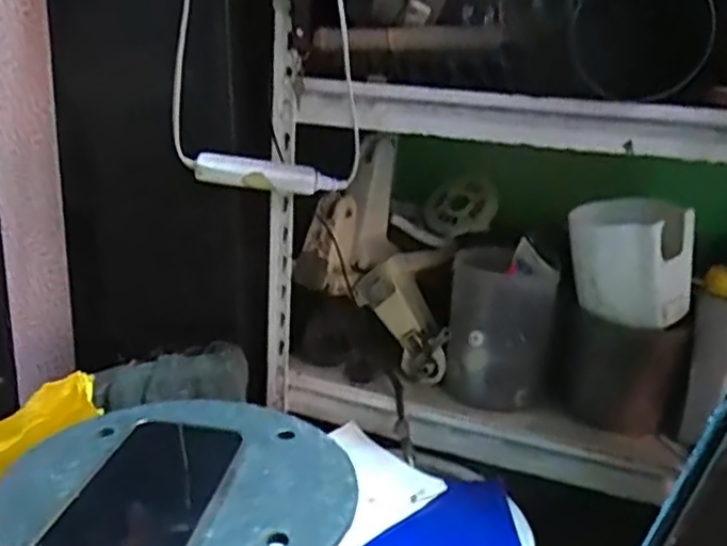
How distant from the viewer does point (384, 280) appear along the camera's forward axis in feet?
3.191

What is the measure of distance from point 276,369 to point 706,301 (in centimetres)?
53.8

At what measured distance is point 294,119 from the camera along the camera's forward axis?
2.726ft

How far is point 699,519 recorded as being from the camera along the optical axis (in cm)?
59.0

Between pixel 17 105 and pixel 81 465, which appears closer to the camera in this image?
pixel 81 465

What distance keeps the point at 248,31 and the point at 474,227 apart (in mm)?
449

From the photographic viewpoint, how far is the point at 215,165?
2.562 feet

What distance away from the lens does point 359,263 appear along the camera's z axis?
1023 millimetres

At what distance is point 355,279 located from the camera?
101.0cm

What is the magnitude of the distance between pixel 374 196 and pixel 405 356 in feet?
0.792

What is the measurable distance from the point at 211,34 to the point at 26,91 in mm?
225

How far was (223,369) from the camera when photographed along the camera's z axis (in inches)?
34.28

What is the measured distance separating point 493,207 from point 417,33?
0.355 metres

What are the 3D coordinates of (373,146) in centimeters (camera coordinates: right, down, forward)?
(1.5, -18.2, 102.7)

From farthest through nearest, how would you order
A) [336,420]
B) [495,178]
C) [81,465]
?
[495,178]
[336,420]
[81,465]

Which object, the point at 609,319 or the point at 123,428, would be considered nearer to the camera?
the point at 123,428

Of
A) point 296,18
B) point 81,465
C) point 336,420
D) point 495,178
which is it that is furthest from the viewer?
point 495,178

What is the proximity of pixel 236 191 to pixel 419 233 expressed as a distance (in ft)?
1.189

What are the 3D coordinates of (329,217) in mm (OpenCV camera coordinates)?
(-46, -77, 981)

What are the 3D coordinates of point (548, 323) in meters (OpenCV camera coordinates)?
(0.220, 0.060, 0.849)

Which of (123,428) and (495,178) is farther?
(495,178)

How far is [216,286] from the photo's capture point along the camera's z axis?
0.966 meters

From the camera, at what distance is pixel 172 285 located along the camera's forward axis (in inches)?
37.79
